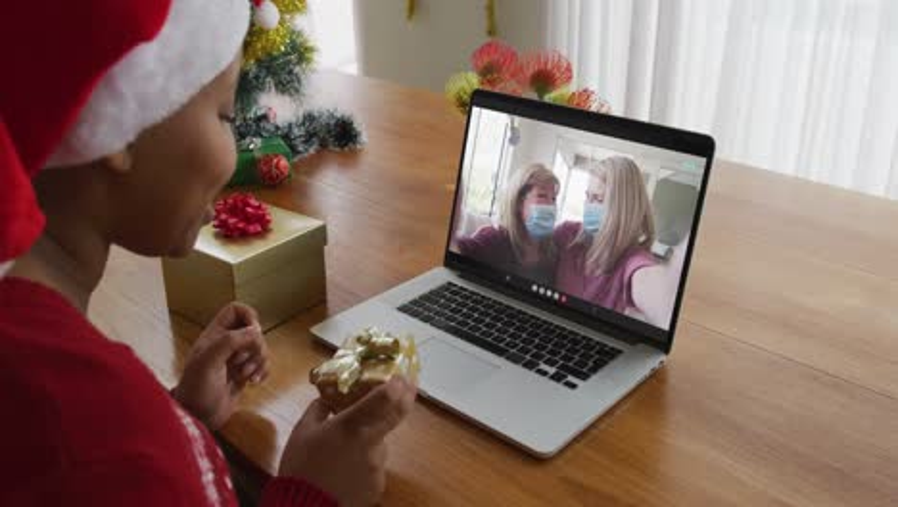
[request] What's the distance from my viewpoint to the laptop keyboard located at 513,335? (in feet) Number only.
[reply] 5.1
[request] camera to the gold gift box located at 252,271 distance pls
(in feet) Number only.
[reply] 5.1
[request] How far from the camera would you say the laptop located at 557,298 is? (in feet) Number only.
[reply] 5.2
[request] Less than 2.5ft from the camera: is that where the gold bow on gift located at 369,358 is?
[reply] no
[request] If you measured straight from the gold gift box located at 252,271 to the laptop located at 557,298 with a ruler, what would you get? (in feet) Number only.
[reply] 1.2
